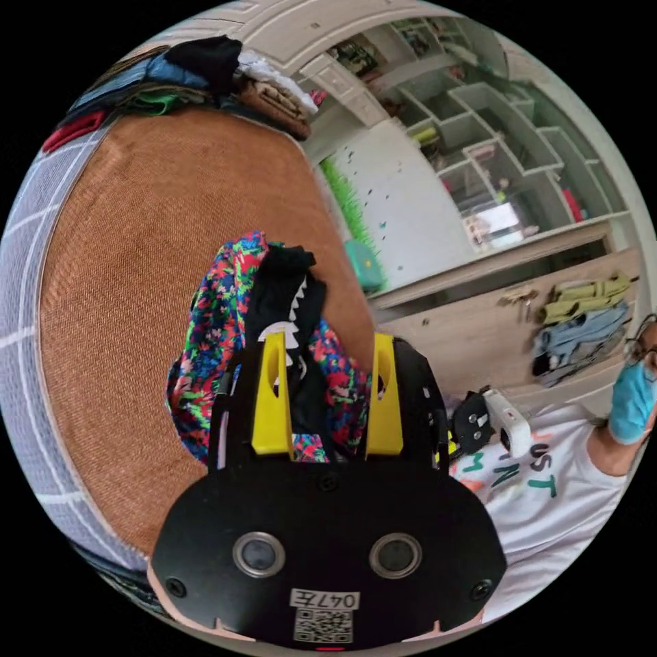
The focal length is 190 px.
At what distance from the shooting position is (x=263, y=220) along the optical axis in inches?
21.76

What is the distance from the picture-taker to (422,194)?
5.271ft

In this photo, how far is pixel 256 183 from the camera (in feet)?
1.844

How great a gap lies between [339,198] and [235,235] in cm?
229.7

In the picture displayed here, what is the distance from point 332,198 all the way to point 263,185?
206.1 cm

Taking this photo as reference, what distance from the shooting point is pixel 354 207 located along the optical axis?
210.2cm

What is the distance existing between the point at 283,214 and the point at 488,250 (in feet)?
6.593

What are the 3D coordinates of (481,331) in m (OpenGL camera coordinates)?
(1.378, 0.024, -1.437)

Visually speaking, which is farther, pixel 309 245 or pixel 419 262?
pixel 419 262

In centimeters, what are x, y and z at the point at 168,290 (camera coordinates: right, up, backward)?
(-35.6, 9.5, -32.5)

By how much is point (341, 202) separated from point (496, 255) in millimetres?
1939

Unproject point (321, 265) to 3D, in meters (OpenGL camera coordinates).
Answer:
(-0.034, 0.259, -0.703)

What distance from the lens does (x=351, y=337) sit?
0.725 metres

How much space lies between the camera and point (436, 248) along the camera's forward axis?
68.37 inches

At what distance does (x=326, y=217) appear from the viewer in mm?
830

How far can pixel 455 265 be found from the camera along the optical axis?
5.515ft

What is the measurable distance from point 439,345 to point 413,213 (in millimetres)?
1428

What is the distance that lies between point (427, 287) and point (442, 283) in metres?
0.189

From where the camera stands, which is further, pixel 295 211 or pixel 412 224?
pixel 412 224

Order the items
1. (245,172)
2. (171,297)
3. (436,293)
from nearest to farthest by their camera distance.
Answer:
(171,297)
(245,172)
(436,293)

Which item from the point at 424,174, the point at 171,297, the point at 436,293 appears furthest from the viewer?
the point at 436,293

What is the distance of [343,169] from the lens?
1.991 meters

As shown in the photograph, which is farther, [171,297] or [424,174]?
[424,174]
